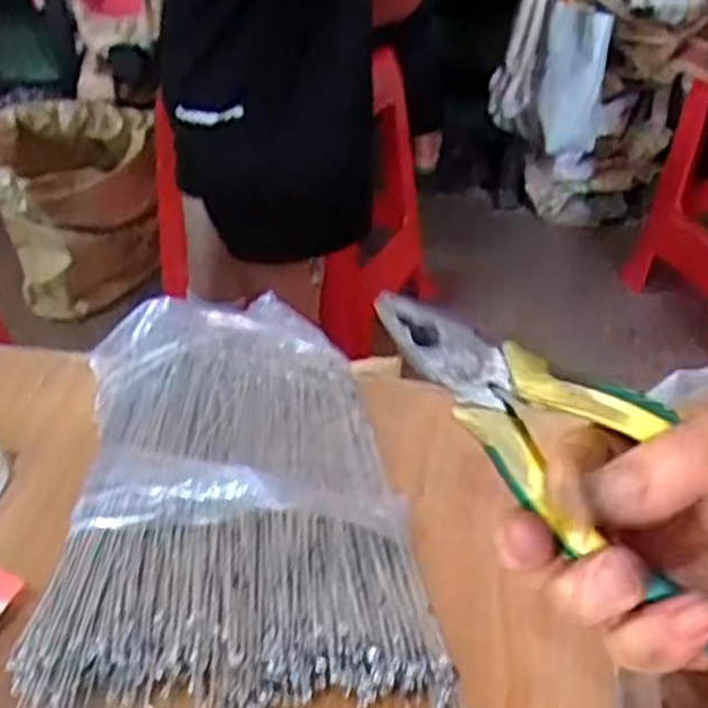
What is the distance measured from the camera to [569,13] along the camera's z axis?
1.687m

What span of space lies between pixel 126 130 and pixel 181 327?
146.9 cm

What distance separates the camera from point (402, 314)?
0.303 metres

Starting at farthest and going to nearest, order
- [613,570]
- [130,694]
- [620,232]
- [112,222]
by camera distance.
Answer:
[620,232]
[112,222]
[130,694]
[613,570]

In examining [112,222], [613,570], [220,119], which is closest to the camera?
[613,570]

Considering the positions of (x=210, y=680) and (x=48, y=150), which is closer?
(x=210, y=680)

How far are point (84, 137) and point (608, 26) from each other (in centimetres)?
107.7

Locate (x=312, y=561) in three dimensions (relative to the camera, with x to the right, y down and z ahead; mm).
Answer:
(-16, 82, 344)

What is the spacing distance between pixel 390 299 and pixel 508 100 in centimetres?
159.7

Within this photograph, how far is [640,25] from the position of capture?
1.917 metres

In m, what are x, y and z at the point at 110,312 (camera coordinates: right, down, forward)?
(-0.500, -0.086, 1.804)

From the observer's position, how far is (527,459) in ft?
0.909

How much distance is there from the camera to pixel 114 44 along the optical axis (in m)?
2.013

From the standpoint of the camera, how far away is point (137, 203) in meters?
1.723

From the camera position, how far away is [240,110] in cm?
96.1

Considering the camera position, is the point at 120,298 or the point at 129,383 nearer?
the point at 129,383

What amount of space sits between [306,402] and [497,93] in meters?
1.544

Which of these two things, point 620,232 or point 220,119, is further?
point 620,232

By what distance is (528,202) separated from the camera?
2.106 m

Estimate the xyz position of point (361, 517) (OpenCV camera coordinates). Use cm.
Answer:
(0.3, 6.5, 34.8)

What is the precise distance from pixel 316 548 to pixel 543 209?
1.885 m

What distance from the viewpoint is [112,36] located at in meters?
1.989

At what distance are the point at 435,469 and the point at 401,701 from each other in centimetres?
12.1
